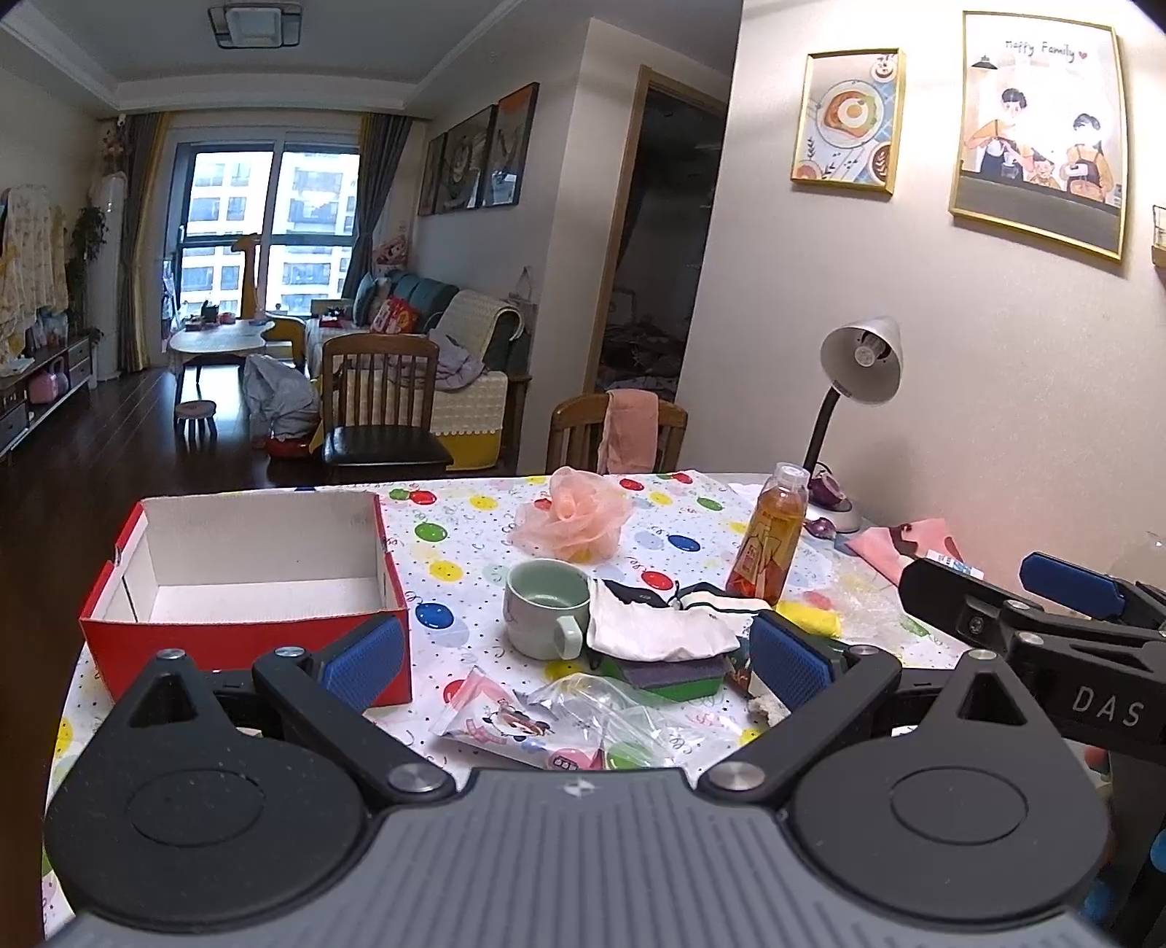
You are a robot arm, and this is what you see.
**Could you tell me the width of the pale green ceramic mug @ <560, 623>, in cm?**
7.9 cm

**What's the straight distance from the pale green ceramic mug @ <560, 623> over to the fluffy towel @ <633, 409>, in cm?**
103.6 cm

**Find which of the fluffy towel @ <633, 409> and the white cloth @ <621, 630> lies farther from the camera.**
the fluffy towel

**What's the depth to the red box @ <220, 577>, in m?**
0.495 m

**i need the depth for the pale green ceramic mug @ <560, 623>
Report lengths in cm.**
47.0 cm

